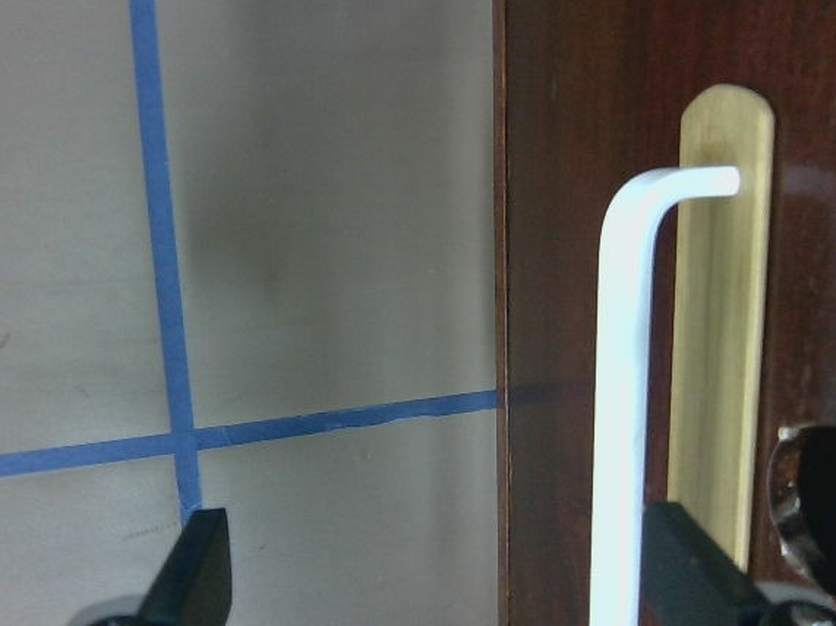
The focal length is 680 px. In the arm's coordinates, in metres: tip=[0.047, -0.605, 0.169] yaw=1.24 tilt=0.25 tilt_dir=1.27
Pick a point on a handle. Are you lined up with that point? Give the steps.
Handle: at (636, 209)
Going straight down, the gripper lands at: (323, 366)
Offset right in the image ~ 0.054 m
Offset up in the image ~ 0.071 m
Image right, in the arm's axes = (cos(yaw), sin(yaw)) = (cos(1.24), sin(1.24)) = (0.325, 0.946)
Image up, in the arm's axes = (-sin(yaw), cos(yaw)) = (-0.946, 0.325)
Move = offset right * image right + offset up * image up = 0.054 * (0.325, 0.946) + 0.071 * (-0.946, 0.325) = (-0.050, 0.074) m
Goal = tip + move = (0.047, -0.605) + (-0.050, 0.074) = (-0.003, -0.531) m
Distance to move = sqrt((-0.050)**2 + 0.074**2) = 0.089 m
Lined up (within 0.02 m)? 0.089 >= 0.02, so no
